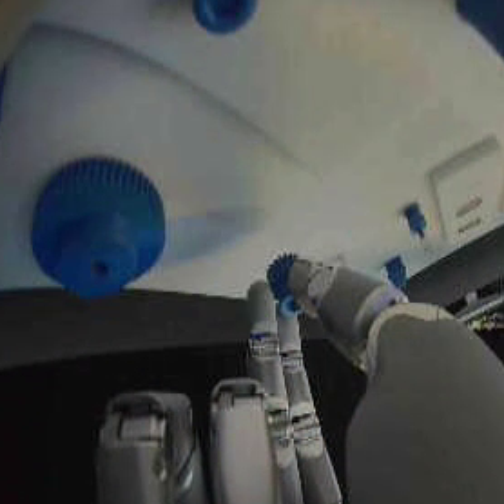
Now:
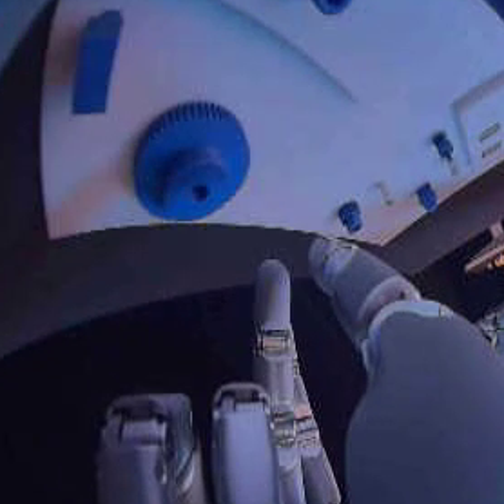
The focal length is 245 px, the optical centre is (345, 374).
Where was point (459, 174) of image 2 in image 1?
[432, 250]
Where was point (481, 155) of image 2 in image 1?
[458, 230]
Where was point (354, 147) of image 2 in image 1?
[306, 215]
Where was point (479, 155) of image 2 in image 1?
[456, 230]
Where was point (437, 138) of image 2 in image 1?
[409, 211]
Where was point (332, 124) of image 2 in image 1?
[275, 187]
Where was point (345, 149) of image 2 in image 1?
[295, 217]
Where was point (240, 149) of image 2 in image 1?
[152, 216]
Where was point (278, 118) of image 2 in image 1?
[204, 178]
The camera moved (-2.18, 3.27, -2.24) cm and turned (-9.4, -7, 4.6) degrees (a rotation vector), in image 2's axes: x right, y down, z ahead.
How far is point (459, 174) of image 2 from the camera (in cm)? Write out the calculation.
Match in image 1: (432, 250)
Lens distortion: too large to triangulate
Depth ~ 24.3 cm
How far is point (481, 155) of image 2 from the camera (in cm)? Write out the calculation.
Match in image 1: (458, 230)
Lens distortion: too large to triangulate
Depth ~ 19.9 cm
